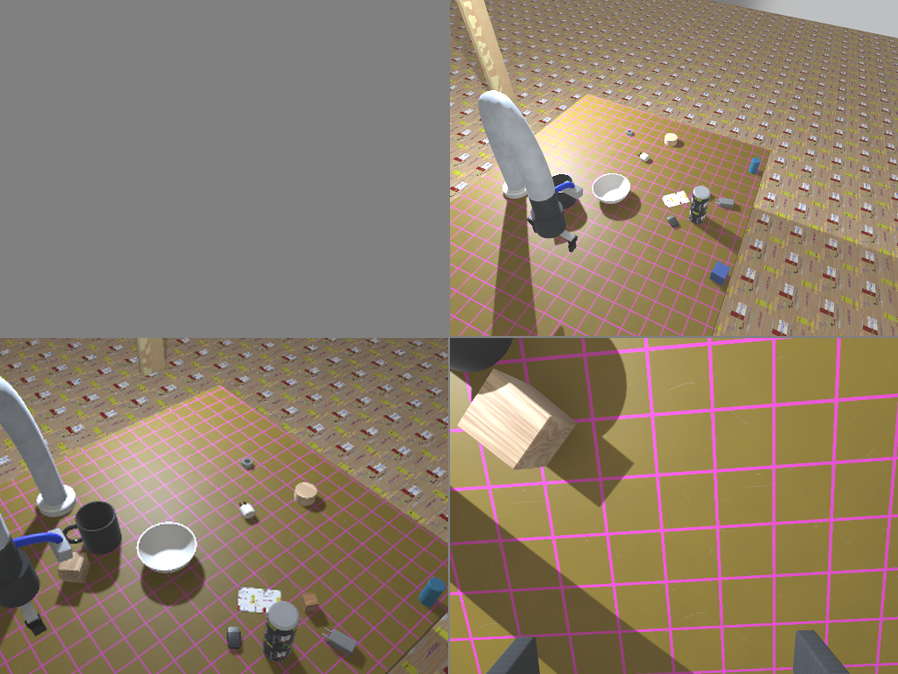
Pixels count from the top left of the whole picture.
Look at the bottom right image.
Of the cube at (515, 422) and the point at (474, 633), the shallower in depth is the cube at (515, 422).
The distance from the camera to the point at (673, 630) minus the distance to the point at (600, 426) comes out to 3 cm.
The point at (782, 651) is at a depth of 26 cm.
In this image, the depth of the point at (580, 635) is roughly 26 cm.
The point at (744, 600) sits 25 cm from the camera.
By my estimate, the point at (887, 554) is 24 cm from the camera.
